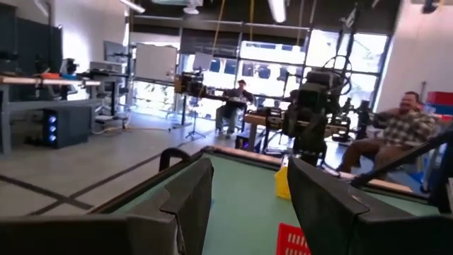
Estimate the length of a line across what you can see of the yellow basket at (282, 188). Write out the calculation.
Physical size: about 7.5 cm
Edge pixels: (280, 170), (283, 198)
Apparent size = sqrt((283 - 280)^2 + (198 - 170)^2) = 28 px
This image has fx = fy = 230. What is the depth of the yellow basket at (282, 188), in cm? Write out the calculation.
Depth = focal length * physical size / apparent size = 230 * 7.5 / 28 = 61.6 cm
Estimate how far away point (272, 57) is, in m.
4.043
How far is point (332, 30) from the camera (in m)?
3.588
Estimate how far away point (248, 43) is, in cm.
412.1
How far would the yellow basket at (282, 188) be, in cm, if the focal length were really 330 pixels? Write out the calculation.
Depth = focal length * physical size / apparent size = 330 * 7.5 / 28 = 88.4 cm
